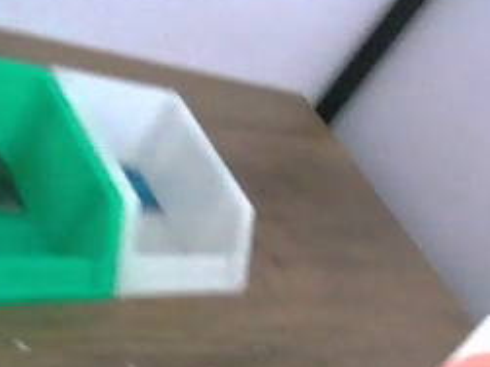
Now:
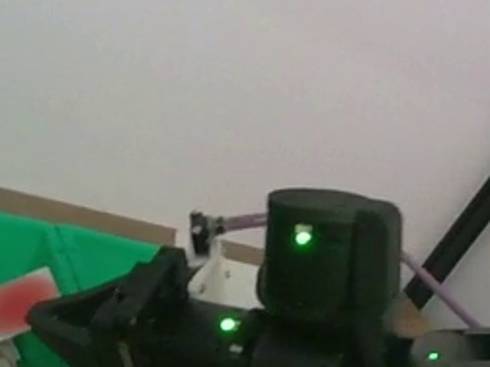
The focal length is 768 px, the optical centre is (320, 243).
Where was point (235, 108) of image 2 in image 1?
out of view
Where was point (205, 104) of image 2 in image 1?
out of view
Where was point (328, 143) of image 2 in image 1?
out of view
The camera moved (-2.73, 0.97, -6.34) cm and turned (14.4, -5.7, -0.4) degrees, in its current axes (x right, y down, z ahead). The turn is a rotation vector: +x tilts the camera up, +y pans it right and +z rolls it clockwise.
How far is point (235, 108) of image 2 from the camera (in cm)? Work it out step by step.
In image 1: out of view, so can't triangulate
Depth by eye ≈ 81.6 cm
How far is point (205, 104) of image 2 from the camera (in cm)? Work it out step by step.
In image 1: out of view, so can't triangulate
Depth by eye ≈ 79.7 cm
